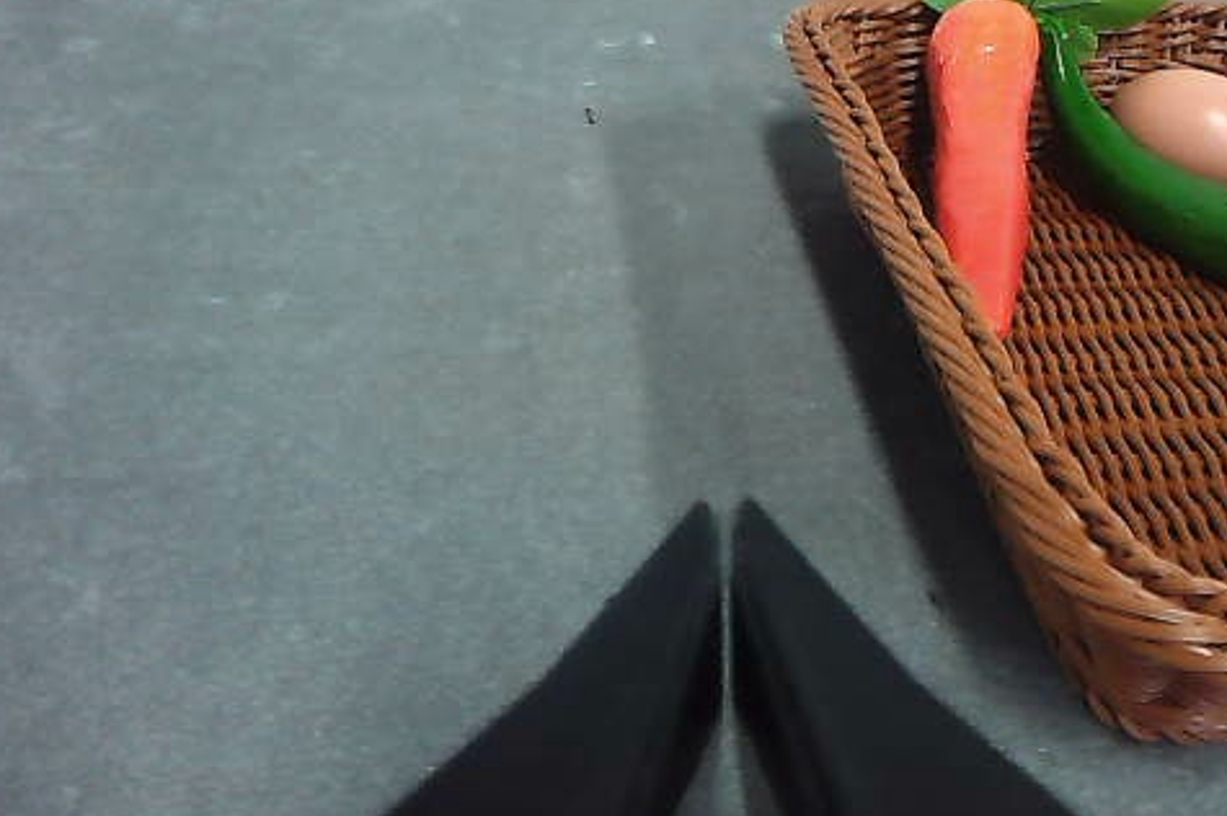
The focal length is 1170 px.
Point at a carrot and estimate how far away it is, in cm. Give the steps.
Position in the image: (985, 42)
Edges: (934, 161), (1027, 166)
Size in pixels = √((1027 − 934)² + (166 − 161)²) = 93 px
Real size ≈ 2.9 cm
Distance = focal length × real size ÷ size in pixels = 1170 × 2.9 ÷ 93 = 36.5 cm
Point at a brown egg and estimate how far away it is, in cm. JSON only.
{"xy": [1199, 120], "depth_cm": 40.7}
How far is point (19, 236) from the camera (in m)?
0.378
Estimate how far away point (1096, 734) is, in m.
0.248
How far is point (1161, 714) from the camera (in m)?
0.225
